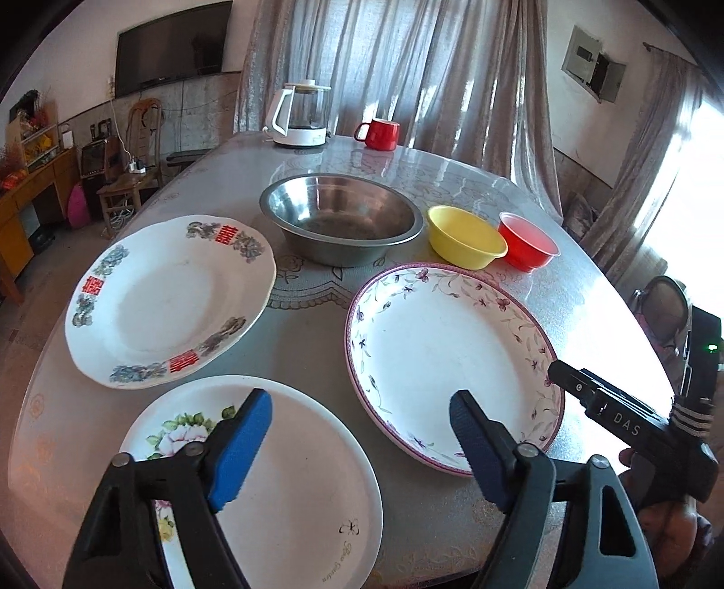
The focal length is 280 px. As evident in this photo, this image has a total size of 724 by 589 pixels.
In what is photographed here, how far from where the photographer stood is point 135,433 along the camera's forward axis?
0.363 feet

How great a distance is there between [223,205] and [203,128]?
188.3 cm

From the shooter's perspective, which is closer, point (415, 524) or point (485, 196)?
point (415, 524)

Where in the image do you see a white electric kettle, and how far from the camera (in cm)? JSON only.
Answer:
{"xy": [301, 113], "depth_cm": 51.2}

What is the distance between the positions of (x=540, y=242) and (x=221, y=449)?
492 mm

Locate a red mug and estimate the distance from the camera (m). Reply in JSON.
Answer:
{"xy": [380, 134], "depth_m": 0.630}

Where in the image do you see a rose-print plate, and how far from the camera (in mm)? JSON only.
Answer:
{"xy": [290, 476], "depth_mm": 139}

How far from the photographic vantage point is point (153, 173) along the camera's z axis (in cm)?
140.6

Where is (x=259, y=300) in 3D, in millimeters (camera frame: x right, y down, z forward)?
(-71, -12, 190)

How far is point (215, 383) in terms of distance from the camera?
0.148 metres

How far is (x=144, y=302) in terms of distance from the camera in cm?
20.4

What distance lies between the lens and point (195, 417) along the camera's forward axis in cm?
14.2

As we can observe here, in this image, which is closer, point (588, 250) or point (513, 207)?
point (513, 207)

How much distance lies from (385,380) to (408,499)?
3.42 inches

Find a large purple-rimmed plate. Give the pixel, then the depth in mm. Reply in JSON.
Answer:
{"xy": [448, 354], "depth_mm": 227}

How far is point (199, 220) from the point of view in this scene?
24.1cm

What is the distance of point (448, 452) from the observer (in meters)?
0.167

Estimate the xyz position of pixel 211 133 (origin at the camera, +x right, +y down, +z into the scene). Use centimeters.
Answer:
(-107.2, -133.0, 148.2)

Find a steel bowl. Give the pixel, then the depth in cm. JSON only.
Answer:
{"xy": [340, 222], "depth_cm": 32.2}

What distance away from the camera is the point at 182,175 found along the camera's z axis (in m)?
0.400

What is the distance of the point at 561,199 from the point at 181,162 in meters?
3.267

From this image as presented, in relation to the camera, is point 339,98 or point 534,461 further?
point 339,98
